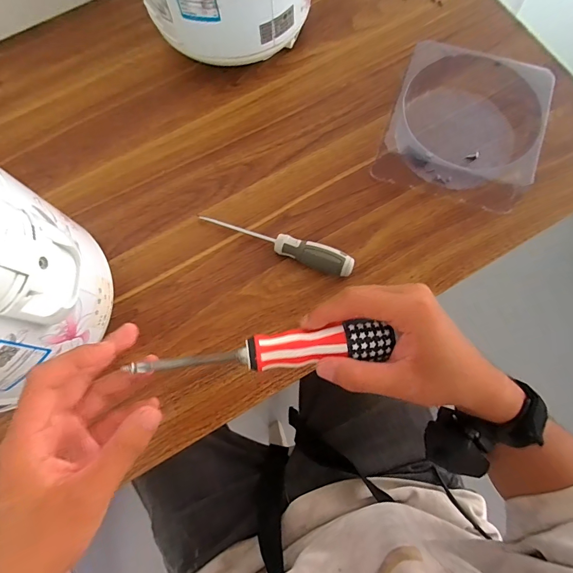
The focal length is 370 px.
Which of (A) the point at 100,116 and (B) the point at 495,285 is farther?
(B) the point at 495,285

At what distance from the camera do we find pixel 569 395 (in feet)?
3.839

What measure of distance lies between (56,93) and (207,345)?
15.47 inches

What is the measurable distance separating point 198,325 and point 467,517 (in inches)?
15.63

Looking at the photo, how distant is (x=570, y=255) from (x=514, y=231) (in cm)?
113.3

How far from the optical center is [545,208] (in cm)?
42.1

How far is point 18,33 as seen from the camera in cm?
51.4

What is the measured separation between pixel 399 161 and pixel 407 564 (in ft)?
1.317

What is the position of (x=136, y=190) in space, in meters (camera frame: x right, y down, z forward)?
(-0.181, -0.116, 0.440)

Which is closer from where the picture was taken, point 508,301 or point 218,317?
point 218,317

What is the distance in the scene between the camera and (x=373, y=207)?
43.1cm

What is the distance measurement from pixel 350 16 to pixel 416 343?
1.634ft

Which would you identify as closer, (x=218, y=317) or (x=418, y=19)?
(x=218, y=317)

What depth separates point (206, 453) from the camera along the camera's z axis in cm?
53.5

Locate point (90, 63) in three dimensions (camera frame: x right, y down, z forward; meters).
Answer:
(-0.265, -0.302, 0.495)

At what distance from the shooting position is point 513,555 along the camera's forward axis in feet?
1.011

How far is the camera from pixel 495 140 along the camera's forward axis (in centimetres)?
44.9

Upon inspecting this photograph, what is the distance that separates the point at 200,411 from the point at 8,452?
19.4 centimetres

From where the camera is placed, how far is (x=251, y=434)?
1.044 m

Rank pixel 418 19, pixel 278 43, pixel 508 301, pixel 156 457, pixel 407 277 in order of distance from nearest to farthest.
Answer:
pixel 156 457 < pixel 407 277 < pixel 278 43 < pixel 418 19 < pixel 508 301

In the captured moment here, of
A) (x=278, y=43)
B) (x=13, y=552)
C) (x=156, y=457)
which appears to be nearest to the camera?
(x=13, y=552)

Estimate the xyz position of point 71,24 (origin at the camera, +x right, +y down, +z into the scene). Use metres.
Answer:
(-0.302, -0.368, 0.514)

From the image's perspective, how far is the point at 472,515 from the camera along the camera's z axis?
44.4cm
